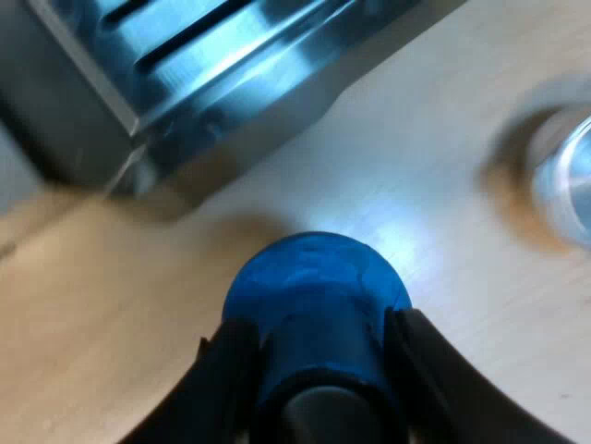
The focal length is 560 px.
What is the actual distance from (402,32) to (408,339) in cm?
12.5

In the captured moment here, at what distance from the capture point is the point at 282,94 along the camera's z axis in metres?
0.17

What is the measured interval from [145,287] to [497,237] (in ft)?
0.46

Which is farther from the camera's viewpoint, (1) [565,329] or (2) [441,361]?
(1) [565,329]

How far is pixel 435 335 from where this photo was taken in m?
0.10

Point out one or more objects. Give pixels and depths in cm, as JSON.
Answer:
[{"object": "blue tamper", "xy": [314, 277], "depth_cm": 13.4}]

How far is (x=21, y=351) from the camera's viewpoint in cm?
21.1

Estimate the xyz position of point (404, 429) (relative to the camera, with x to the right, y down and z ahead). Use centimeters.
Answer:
(1.6, 3.1, 9.1)

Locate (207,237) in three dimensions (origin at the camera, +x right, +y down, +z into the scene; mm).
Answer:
(-37, 1, 217)

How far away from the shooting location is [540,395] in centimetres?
23.0

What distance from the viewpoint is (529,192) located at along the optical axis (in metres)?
0.23

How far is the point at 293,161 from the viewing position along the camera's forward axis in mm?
221

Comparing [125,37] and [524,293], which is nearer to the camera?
[125,37]

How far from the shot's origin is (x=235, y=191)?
0.717 feet

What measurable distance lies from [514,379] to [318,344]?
16.2 centimetres

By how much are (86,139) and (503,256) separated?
0.16m

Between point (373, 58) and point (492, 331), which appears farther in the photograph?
point (492, 331)

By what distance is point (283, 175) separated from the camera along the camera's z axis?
0.723ft
